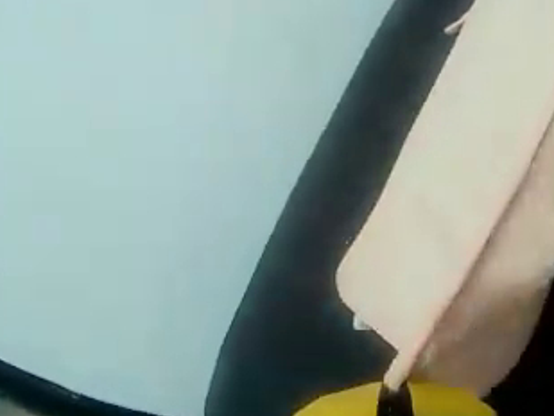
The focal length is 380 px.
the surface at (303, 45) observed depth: 0.603 metres
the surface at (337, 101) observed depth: 0.641 metres
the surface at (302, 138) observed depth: 0.643 metres
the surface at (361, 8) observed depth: 0.609 metres
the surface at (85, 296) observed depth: 0.593 metres
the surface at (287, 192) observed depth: 0.658 metres
